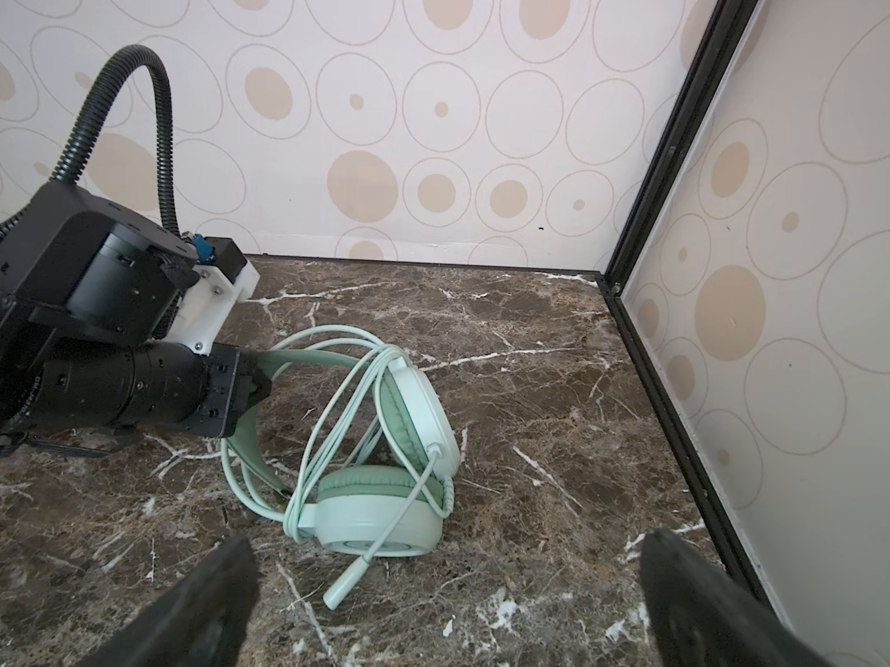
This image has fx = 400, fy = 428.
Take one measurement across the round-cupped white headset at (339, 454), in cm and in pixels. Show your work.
True span ≈ 18.5 cm
Edges: (250, 509), (436, 396)
Span in the image = √((436 − 250)² + (509 − 396)²) = 218 px
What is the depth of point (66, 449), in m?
0.302
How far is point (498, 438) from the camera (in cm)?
42.9
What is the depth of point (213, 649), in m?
0.080
